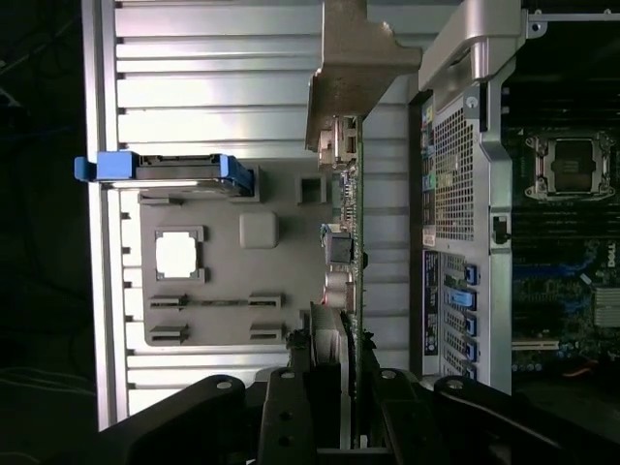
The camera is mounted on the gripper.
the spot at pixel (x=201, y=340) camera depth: 43.6 cm.
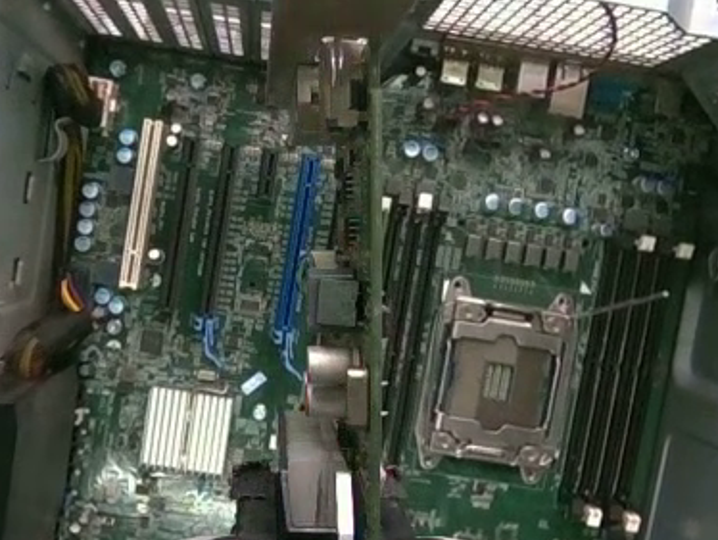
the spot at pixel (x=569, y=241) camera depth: 41.1 cm.
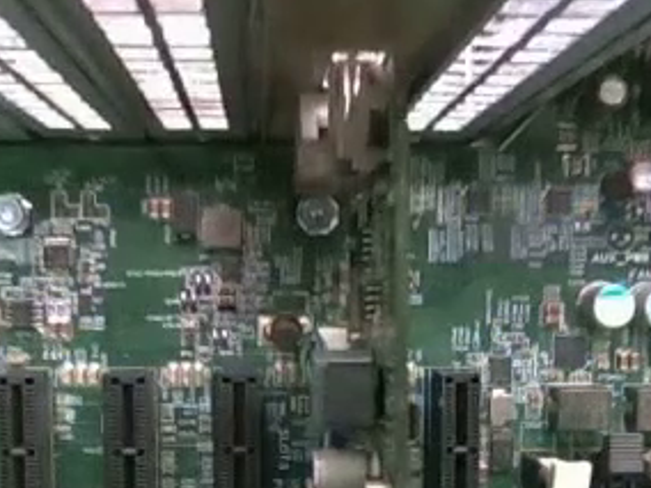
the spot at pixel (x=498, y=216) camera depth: 17.7 cm.
